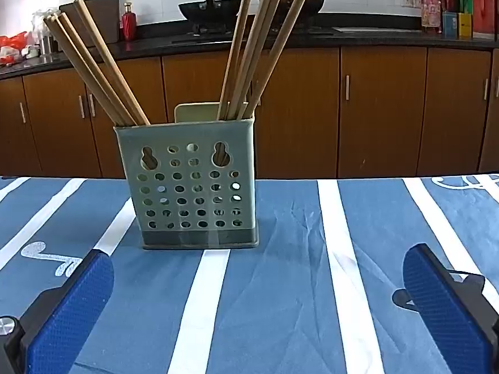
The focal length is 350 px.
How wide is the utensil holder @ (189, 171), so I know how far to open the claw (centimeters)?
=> 12.8 centimeters
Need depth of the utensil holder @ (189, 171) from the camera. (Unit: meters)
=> 0.329 meters
